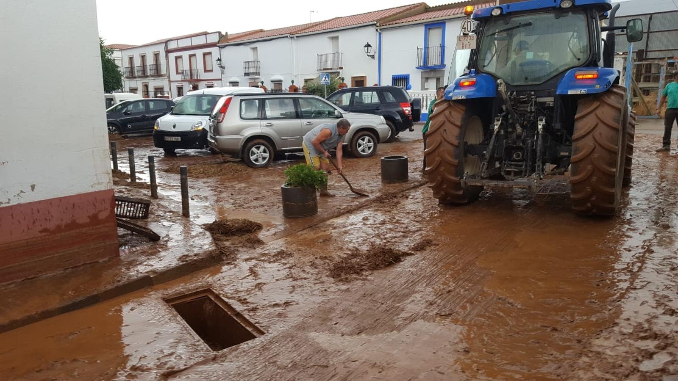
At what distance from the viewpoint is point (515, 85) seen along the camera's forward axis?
627 cm

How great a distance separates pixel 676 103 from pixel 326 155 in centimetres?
791

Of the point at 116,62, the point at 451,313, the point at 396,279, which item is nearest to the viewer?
the point at 451,313

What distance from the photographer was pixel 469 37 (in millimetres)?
6344

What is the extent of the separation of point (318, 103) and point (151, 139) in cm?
850

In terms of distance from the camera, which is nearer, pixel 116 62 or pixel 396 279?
pixel 396 279

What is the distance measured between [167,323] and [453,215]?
392 cm

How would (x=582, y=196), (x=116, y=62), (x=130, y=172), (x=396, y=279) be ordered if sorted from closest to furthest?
(x=396, y=279)
(x=582, y=196)
(x=130, y=172)
(x=116, y=62)

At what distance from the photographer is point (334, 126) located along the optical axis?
26.7ft

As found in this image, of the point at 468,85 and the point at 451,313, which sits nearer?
the point at 451,313

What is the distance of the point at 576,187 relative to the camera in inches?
216

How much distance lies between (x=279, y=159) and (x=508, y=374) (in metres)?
9.60

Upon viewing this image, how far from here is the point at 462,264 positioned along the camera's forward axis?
4.67 meters

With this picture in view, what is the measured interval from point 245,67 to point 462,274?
33.5 metres

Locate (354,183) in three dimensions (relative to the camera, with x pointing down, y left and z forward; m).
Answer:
(-0.13, -0.28, 8.95)

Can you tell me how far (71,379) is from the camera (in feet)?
9.85

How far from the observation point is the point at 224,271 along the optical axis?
4.77 m

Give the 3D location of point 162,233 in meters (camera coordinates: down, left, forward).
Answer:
(0.49, 2.00, 5.61)

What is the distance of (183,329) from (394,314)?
156cm

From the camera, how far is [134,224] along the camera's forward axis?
5340mm

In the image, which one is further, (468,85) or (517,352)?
(468,85)

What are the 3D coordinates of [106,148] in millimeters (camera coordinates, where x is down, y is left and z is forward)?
(-395, 2183, 4648)

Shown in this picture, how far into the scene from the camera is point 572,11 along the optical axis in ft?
19.7
